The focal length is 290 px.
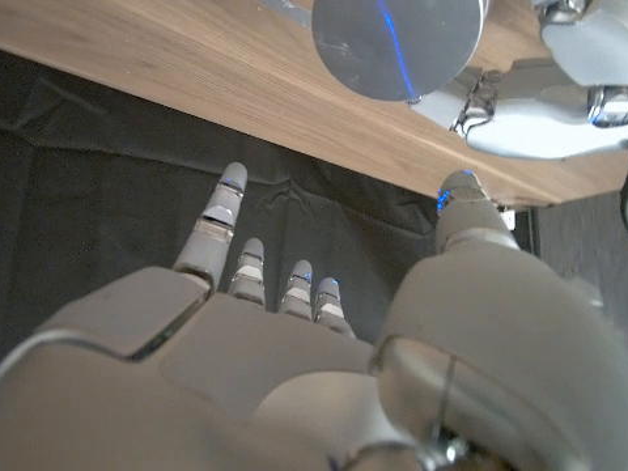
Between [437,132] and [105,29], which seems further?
[437,132]

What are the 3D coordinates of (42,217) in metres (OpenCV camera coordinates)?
(-0.369, -0.022, 0.382)

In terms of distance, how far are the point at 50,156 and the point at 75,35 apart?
0.163 meters

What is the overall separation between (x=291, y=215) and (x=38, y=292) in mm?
377

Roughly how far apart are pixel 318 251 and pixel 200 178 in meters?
0.240

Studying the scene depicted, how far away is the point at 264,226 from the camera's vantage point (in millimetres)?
511

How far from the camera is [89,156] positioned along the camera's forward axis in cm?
41.4

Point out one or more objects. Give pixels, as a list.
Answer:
- lid (397, 42)

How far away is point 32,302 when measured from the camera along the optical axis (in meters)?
0.367

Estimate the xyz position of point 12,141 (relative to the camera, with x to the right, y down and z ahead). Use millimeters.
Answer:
(-404, -115, 377)

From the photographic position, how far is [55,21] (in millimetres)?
304

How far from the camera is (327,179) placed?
1.903 ft

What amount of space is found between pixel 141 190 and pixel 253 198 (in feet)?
0.564

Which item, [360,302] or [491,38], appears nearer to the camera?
[491,38]

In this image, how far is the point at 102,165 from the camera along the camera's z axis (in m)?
0.419

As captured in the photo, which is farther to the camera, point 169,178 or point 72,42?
point 169,178

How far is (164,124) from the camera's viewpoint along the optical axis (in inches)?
18.15

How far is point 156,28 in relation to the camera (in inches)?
12.66
